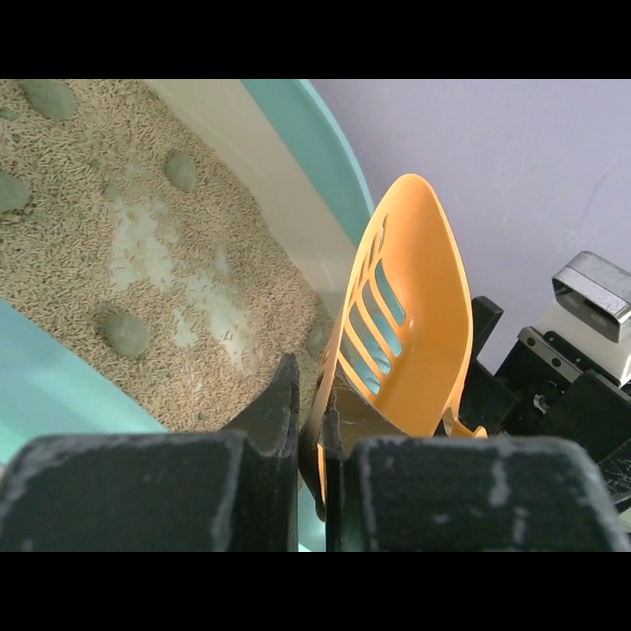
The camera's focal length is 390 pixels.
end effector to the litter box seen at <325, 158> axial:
24.6 centimetres
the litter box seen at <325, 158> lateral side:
right
